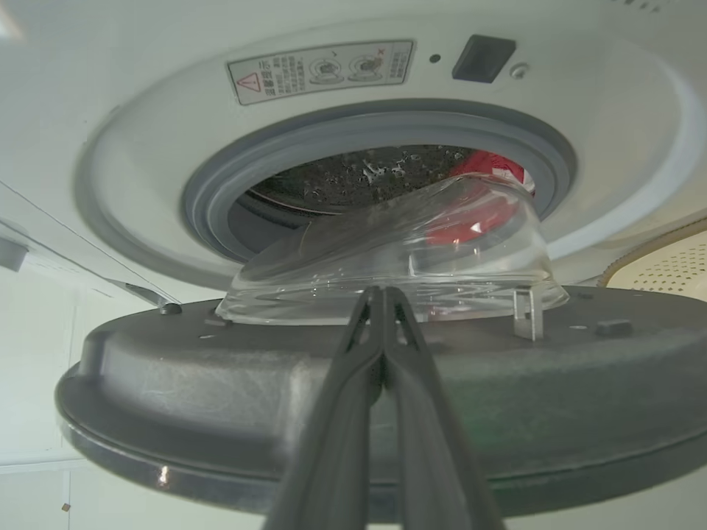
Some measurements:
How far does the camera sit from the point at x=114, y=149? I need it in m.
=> I'd say 0.214 m.
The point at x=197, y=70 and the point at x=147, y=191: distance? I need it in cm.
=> approx 11.8 cm
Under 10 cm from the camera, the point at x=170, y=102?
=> No.
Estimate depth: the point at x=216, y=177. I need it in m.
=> Estimated at 0.243 m.
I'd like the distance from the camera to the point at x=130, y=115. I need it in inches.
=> The camera is 7.6 in from the point at x=130, y=115.
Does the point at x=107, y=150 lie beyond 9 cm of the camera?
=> Yes.
